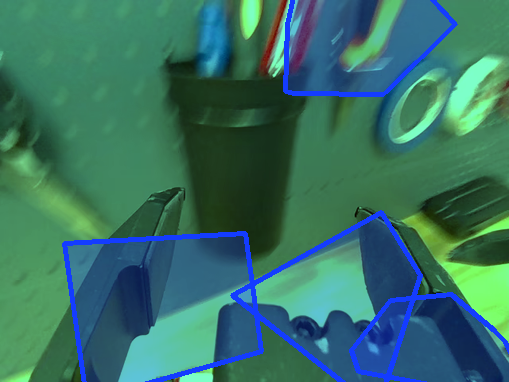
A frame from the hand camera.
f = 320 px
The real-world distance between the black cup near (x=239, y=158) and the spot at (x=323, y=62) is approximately 16 centimeters.
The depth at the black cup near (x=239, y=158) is 16 centimeters.
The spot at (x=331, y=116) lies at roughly 31 centimeters from the camera.
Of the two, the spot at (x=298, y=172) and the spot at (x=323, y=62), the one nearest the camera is the spot at (x=323, y=62).
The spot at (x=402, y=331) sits 6 centimeters from the camera.
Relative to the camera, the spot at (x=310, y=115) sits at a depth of 30 centimeters.
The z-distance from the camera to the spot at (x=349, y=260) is 43 centimeters.
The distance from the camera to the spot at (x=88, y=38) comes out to 19 centimeters.
